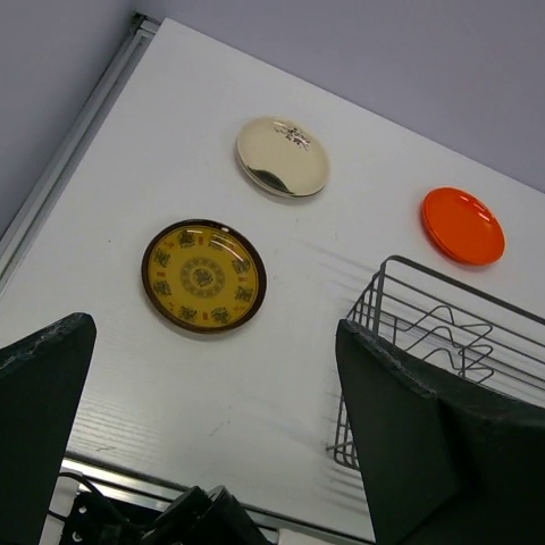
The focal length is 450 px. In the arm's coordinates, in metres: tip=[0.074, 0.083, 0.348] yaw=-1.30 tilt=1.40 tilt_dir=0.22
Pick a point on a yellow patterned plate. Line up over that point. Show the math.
Yellow patterned plate: pixel (203, 273)
Spot straight below the gripper: (113, 454)
Gap right in the picture ≈ 0.080 m
Gap up in the picture ≈ 0.213 m
Picture right, in the arm's axes = (cos(yaw), sin(yaw)) = (cos(-1.30), sin(-1.30)) = (0.267, -0.964)
Picture up, in the arm's axes = (-sin(yaw), cos(yaw)) = (0.964, 0.267)
Move = gap right × picture right + gap up × picture up = 0.080 × (0.267, -0.964) + 0.213 × (0.964, 0.267) = (0.227, -0.020) m
New position = tip + move = (0.074, 0.083) + (0.227, -0.020) = (0.301, 0.063) m
Distance to move = √(0.227² + (-0.020)²) = 0.228 m
Lined up before moving (within 0.02 m)? 0.228 ≥ 0.02, so no
